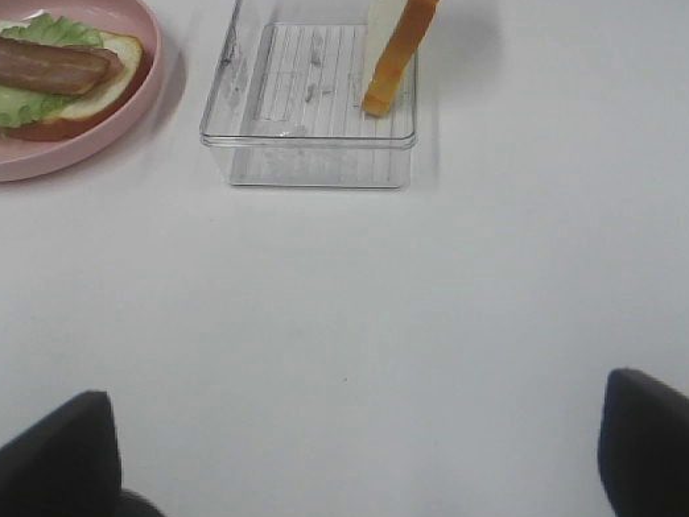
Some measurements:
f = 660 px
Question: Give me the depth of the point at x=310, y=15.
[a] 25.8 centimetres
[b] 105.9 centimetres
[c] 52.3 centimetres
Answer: [c] 52.3 centimetres

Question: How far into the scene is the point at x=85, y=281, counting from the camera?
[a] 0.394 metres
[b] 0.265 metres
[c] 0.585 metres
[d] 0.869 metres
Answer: [a] 0.394 metres

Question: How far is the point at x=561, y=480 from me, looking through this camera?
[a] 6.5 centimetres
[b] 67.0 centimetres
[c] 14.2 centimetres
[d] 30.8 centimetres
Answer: [d] 30.8 centimetres

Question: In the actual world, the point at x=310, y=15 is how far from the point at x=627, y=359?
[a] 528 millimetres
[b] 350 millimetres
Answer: [b] 350 millimetres

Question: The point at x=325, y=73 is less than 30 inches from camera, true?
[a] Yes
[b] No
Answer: [a] Yes

